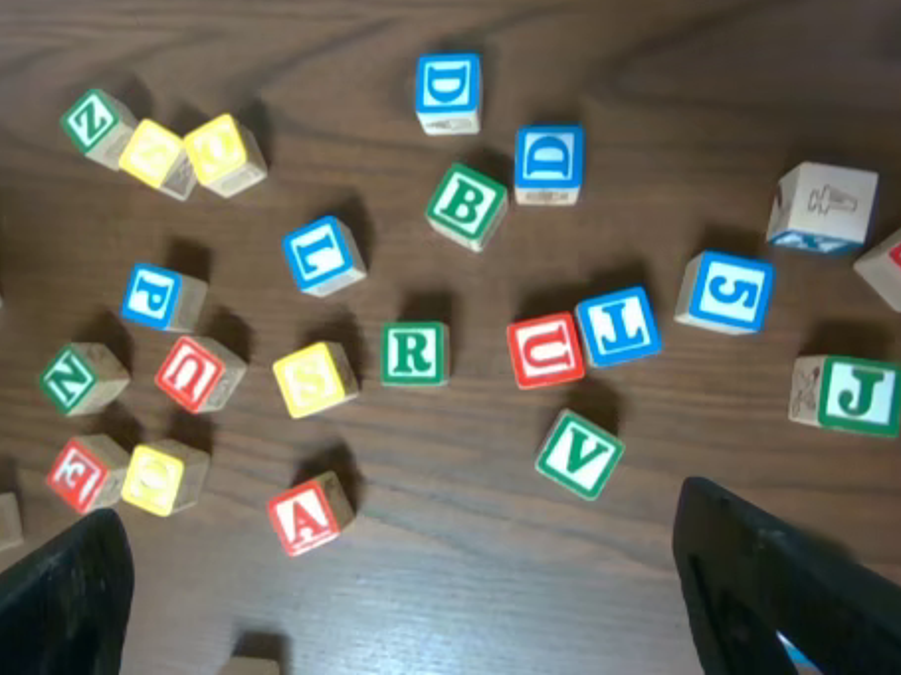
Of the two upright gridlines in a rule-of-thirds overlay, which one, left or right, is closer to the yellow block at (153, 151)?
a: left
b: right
a

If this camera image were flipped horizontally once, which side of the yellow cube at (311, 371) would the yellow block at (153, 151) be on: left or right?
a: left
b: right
b

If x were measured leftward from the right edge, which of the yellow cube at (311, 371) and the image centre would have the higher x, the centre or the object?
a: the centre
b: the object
b

